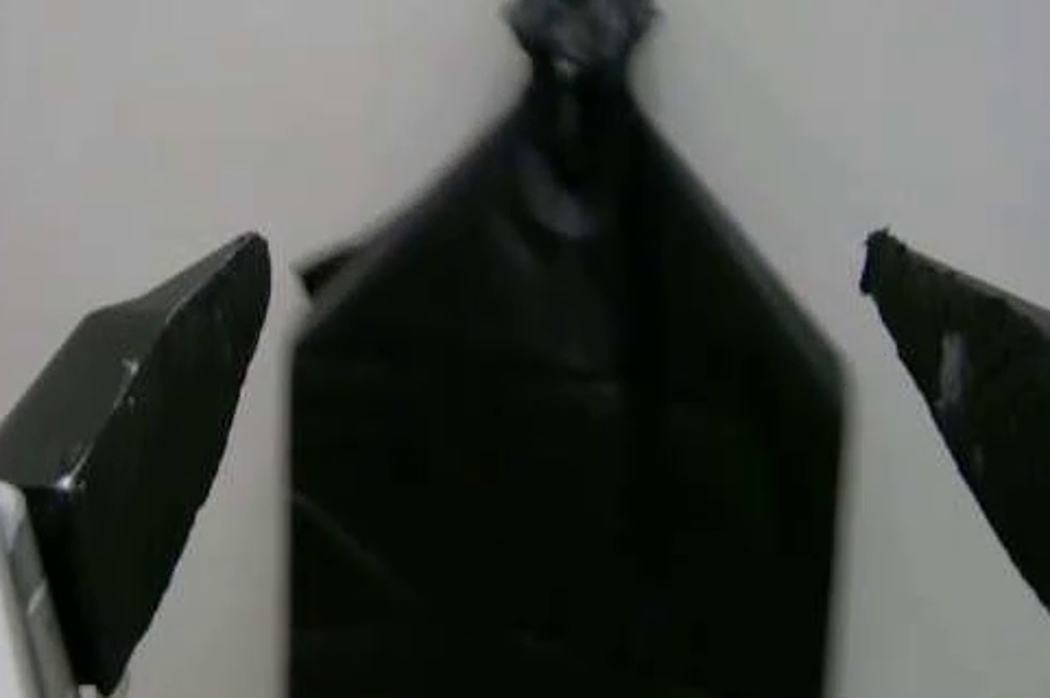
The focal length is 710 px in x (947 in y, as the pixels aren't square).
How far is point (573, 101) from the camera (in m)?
0.374
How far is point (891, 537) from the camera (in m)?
0.380
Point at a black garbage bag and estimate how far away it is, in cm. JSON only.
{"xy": [568, 404], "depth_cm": 38.5}
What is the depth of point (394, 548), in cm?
40.9
